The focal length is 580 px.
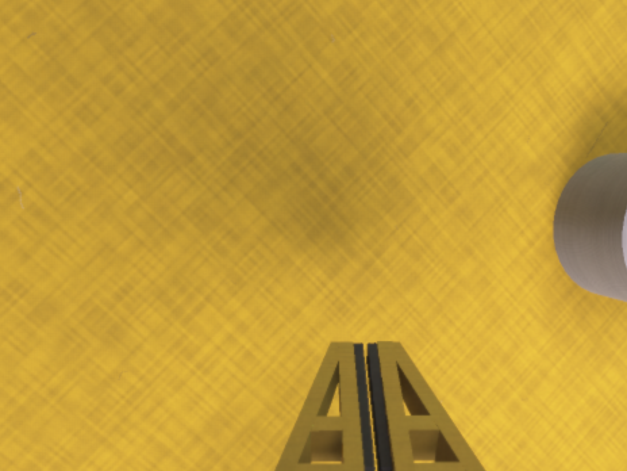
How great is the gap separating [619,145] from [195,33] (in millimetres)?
126

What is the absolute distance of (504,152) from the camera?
0.538 ft

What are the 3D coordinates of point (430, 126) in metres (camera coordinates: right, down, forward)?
(0.032, -0.030, 0.158)

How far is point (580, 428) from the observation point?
0.18 meters

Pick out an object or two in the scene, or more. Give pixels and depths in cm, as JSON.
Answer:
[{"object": "cylinder", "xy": [618, 228], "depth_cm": 14.4}]

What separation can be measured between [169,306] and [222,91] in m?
0.06

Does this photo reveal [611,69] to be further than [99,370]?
Yes

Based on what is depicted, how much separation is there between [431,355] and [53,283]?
10.1 cm

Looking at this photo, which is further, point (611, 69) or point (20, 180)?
point (611, 69)

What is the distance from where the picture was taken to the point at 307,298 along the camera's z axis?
0.506ft

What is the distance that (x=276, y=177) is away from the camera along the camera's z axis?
5.88 inches

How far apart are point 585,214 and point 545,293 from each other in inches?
1.09

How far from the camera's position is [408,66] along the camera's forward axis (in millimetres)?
155

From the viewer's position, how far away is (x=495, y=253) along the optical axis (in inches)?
6.53

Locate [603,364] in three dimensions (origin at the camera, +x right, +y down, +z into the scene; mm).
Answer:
(89, 40, 178)

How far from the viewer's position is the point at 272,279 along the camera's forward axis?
0.497 ft

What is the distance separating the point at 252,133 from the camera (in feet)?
0.48
